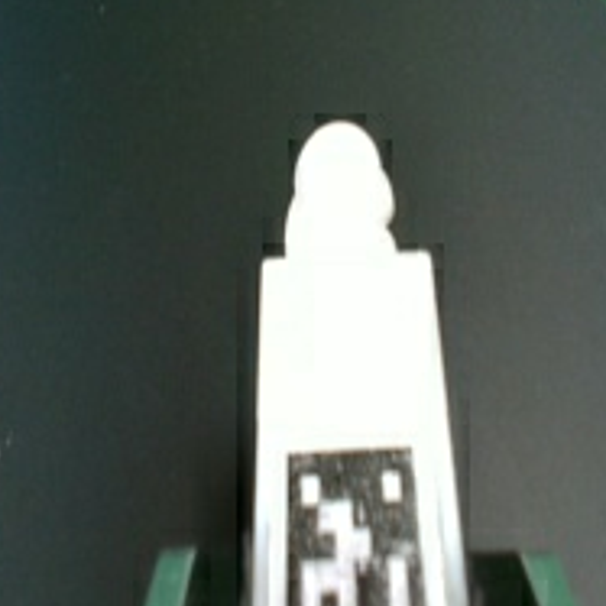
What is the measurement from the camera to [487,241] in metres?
0.13

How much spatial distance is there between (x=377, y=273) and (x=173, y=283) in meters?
0.06

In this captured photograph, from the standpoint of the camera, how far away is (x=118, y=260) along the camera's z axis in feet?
0.43

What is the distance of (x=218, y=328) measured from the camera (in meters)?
0.12

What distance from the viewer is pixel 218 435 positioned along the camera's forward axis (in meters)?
0.11

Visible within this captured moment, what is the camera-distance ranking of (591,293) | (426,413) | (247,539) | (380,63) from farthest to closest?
(380,63)
(591,293)
(247,539)
(426,413)

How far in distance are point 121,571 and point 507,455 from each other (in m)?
0.08

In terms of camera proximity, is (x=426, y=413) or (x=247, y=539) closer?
(x=426, y=413)

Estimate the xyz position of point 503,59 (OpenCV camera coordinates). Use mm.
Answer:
(61, -42, 156)

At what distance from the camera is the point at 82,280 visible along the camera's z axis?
13.0cm

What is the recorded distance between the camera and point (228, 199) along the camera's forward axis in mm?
137

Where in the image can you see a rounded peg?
[341, 192]

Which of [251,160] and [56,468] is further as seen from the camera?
[251,160]

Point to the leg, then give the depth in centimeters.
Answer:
[348, 413], 7.8 centimeters

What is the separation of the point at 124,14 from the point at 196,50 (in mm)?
26

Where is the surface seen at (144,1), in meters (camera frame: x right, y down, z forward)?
(-0.051, -0.054, 0.167)

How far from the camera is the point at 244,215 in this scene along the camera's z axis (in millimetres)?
135

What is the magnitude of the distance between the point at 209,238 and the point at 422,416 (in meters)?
0.07

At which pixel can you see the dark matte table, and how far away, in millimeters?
[82, 251], 133 millimeters

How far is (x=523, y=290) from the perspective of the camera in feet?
0.41
